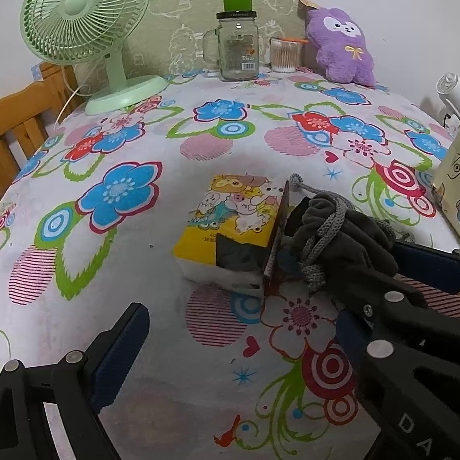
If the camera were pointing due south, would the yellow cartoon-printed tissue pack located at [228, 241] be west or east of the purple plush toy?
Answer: east
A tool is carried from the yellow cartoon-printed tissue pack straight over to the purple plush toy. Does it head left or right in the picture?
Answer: right
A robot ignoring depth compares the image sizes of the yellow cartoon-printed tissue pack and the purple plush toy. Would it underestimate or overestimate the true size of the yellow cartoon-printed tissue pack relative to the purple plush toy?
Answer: overestimate
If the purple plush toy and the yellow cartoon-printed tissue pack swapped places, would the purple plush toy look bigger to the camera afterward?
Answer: yes
